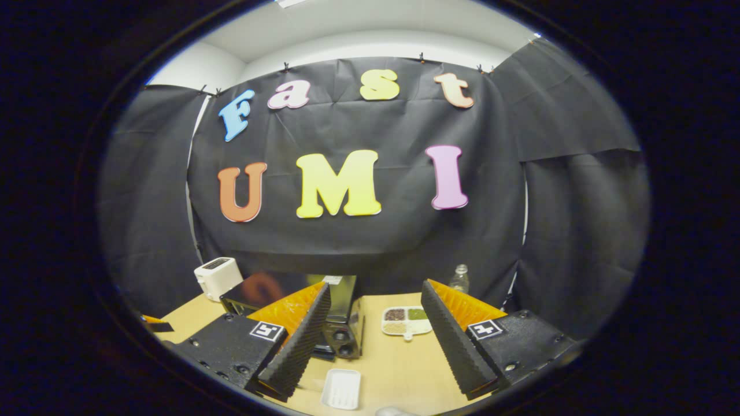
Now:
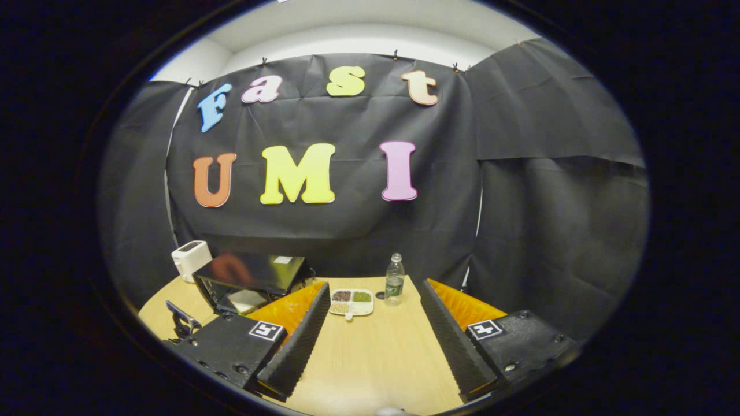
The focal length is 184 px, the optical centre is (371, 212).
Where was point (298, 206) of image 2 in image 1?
[340, 219]
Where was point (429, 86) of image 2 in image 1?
[462, 89]
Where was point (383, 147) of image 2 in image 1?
[429, 151]
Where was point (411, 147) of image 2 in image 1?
[458, 151]
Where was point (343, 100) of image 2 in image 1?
[379, 104]
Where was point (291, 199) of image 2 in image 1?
[332, 211]
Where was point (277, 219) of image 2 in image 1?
[316, 234]
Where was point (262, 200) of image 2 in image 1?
[299, 213]
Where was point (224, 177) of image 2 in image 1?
[253, 189]
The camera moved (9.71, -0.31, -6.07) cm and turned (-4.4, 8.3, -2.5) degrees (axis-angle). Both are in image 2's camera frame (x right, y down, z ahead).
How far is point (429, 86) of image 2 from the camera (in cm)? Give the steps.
Same point in image 1: (462, 89)
Lens distortion: too large to triangulate
Depth by eye ~ 74.2 cm
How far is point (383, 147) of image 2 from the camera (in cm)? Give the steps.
Same point in image 1: (429, 151)
Lens distortion: too large to triangulate
Depth by eye ~ 76.3 cm
